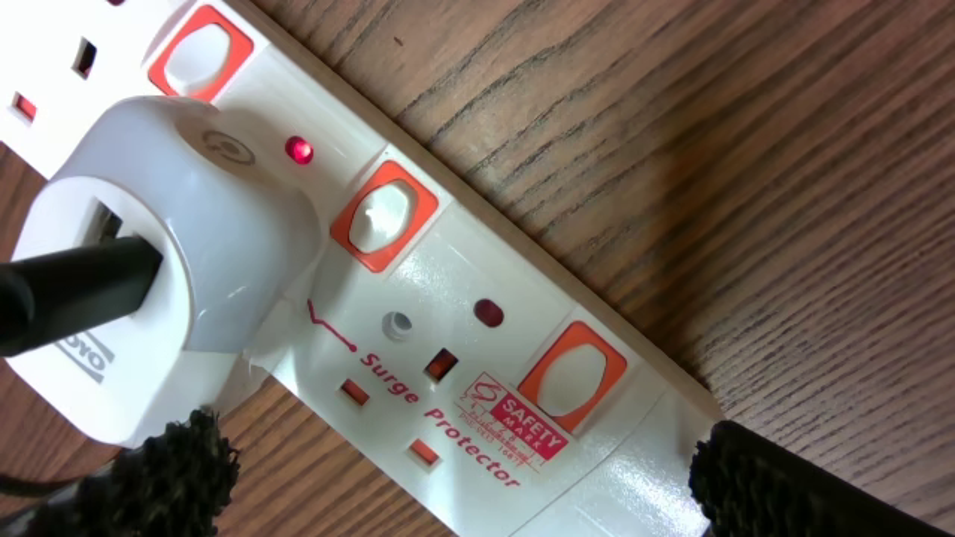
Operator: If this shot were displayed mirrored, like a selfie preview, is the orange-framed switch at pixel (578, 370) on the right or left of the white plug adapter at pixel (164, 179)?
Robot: left
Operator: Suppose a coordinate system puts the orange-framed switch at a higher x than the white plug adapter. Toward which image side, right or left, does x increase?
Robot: right
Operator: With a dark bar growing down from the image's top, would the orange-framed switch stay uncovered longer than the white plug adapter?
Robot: yes
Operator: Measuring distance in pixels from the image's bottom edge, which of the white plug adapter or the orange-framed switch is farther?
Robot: the white plug adapter
